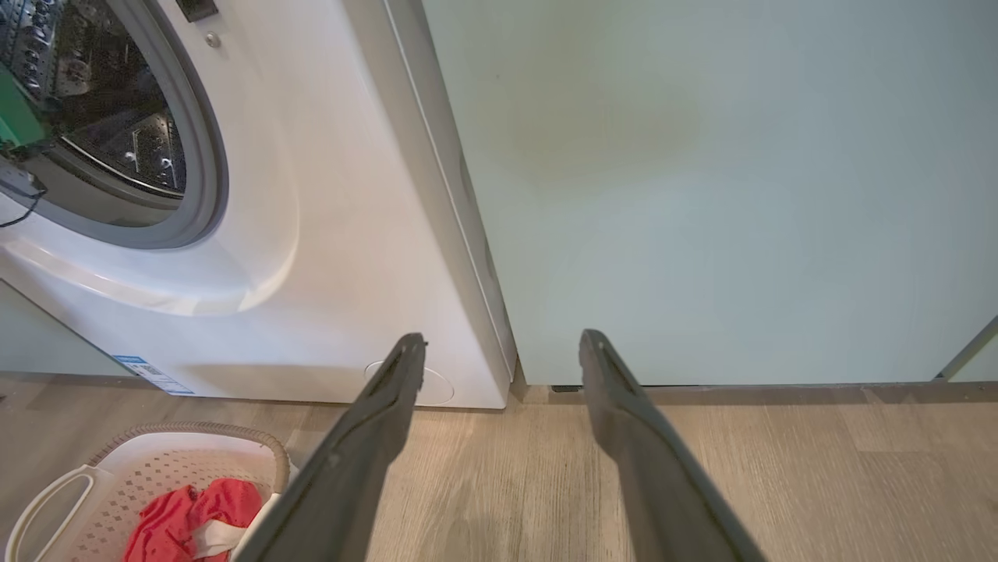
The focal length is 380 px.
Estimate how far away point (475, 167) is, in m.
0.247
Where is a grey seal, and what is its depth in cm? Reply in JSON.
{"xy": [210, 172], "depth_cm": 29.5}
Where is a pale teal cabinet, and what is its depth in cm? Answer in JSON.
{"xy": [702, 195], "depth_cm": 24.3}
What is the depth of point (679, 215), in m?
0.257
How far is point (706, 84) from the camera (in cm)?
19.6
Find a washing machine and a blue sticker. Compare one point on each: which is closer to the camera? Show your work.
Washing machine: at (311, 233), depth ≈ 30.5 cm
Blue sticker: at (153, 375), depth ≈ 59.0 cm
Compare the depths: 30.5 < 59.0
Closer to the camera: washing machine
